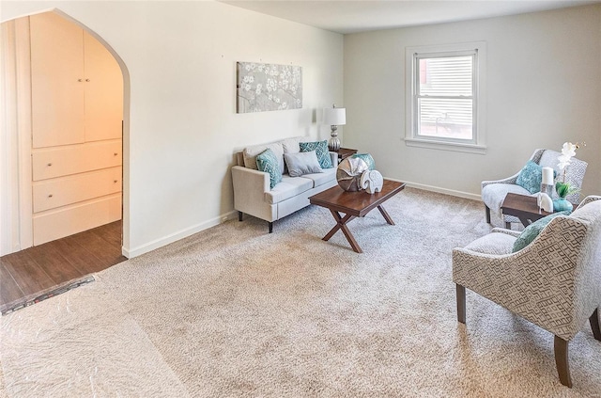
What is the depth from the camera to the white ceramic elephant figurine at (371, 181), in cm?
381.4
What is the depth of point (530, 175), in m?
3.923
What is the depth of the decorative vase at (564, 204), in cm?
306.6
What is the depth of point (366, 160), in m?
5.105
